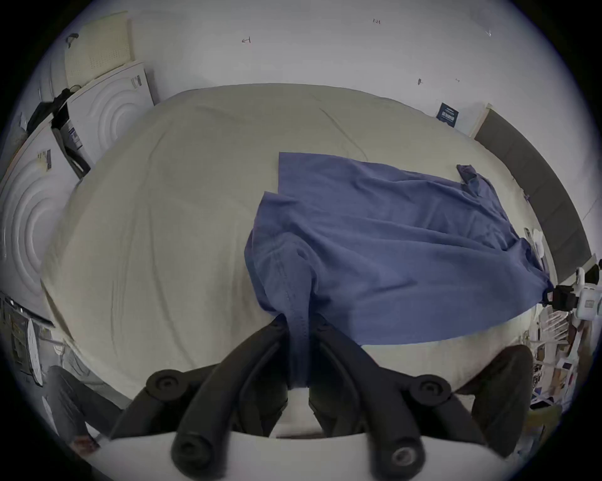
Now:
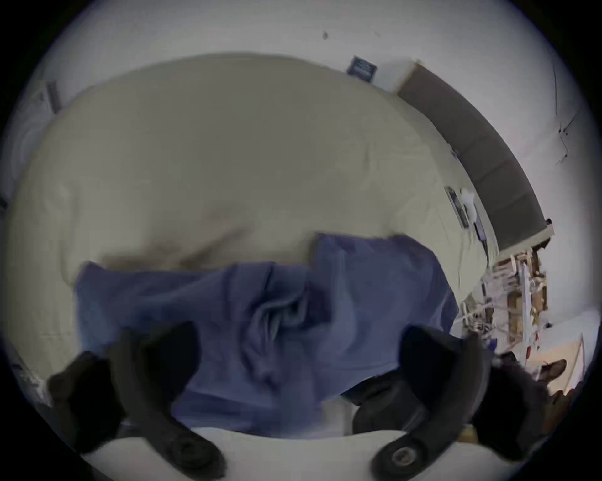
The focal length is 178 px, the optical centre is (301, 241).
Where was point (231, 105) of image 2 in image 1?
[410, 151]
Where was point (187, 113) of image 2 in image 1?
[386, 149]
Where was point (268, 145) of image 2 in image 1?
hidden
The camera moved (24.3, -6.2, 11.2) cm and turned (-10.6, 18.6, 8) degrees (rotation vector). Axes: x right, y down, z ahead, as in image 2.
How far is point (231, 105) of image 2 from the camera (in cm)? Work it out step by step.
Same point in image 1: (410, 151)
Lens distortion: too large to triangulate
Estimated depth ≈ 25.0 cm
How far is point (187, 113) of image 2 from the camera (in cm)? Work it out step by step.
Same point in image 1: (386, 149)
Lens distortion: too large to triangulate
Estimated depth ≈ 21.3 cm
